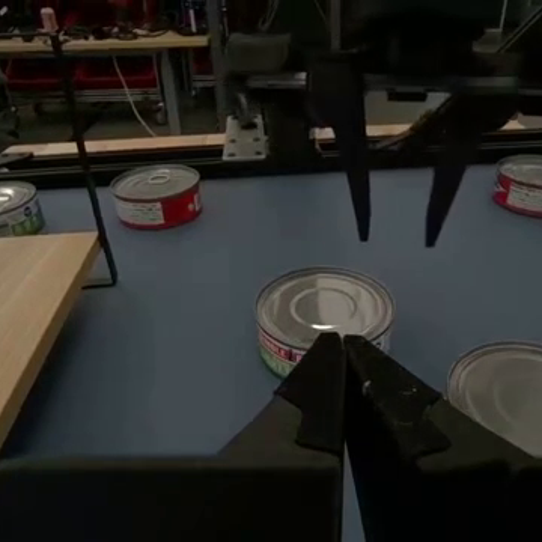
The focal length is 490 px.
Is the red-sided tin at 155,190 small enough across to fit a 40 mm opening?
no
How far into the scene is the red-sided tin at 155,190, counting from the camera, in mm? No need to be exact.
roughly 453 mm
